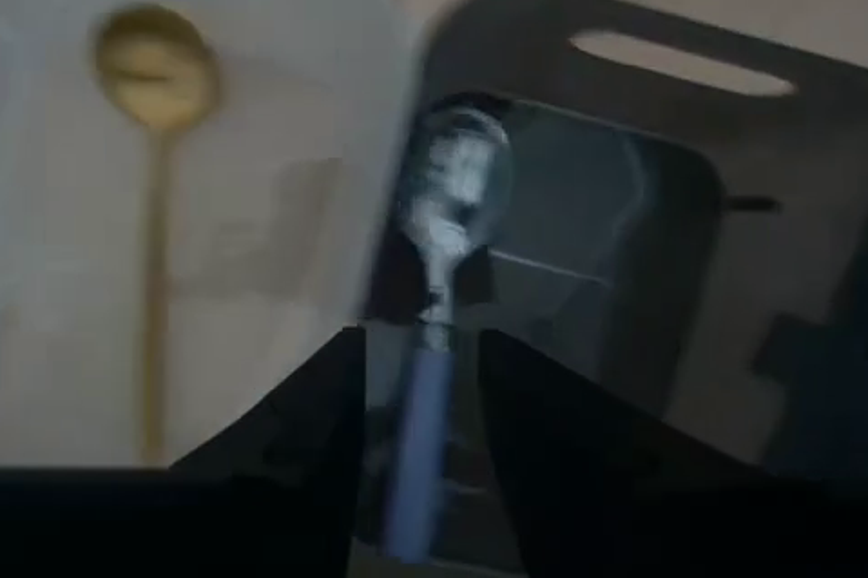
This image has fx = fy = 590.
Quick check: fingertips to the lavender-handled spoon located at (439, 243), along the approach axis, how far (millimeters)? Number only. 97
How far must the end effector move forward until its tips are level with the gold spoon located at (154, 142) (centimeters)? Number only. 12
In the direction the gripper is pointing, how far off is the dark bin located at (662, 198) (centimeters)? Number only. 13
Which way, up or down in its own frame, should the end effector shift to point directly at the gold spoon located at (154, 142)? up
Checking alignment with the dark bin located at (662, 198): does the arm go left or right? right
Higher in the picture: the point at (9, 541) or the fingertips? The fingertips
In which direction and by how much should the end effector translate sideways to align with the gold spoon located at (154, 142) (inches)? left 4
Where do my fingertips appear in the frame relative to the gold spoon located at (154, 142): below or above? Below
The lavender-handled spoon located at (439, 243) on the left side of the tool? Nope
